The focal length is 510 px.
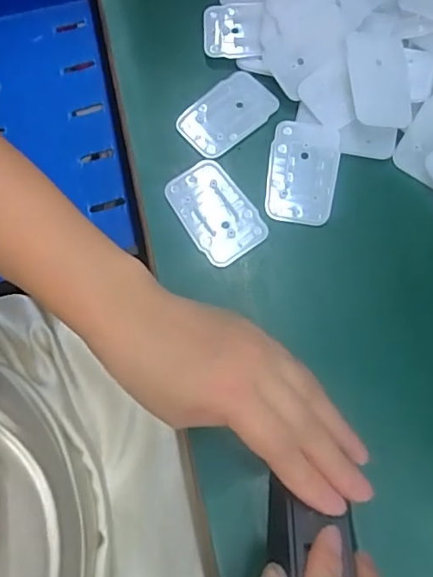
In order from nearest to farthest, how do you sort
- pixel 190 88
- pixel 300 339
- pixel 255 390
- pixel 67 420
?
1. pixel 255 390
2. pixel 300 339
3. pixel 190 88
4. pixel 67 420

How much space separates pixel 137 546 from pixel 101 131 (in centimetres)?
47.1

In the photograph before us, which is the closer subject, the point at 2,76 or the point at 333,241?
the point at 333,241

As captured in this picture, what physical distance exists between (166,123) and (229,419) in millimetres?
204

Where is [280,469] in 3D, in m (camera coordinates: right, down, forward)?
(0.031, 0.085, 0.260)

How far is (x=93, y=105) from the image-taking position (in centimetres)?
66.4

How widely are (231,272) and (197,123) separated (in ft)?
0.36

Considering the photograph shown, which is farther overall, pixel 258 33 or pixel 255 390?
pixel 258 33

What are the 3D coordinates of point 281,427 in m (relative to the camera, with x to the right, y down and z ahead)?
(0.032, 0.065, 0.258)

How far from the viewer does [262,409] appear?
25.5 centimetres

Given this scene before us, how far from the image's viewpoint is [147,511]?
1.464 feet

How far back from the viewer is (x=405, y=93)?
335 millimetres

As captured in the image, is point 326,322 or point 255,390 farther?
point 326,322

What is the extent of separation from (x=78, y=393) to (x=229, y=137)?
0.783ft

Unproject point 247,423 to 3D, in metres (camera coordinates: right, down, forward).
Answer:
(0.015, 0.063, 0.257)

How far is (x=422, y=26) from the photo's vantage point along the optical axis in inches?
13.46

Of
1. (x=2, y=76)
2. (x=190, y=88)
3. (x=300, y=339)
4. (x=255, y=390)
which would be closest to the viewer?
(x=255, y=390)

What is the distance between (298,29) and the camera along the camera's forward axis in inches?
13.27

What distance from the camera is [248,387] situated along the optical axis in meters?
0.25

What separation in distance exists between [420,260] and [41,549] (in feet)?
0.92

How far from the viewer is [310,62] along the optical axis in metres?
0.34

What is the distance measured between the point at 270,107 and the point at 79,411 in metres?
0.28

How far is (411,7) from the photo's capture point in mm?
342
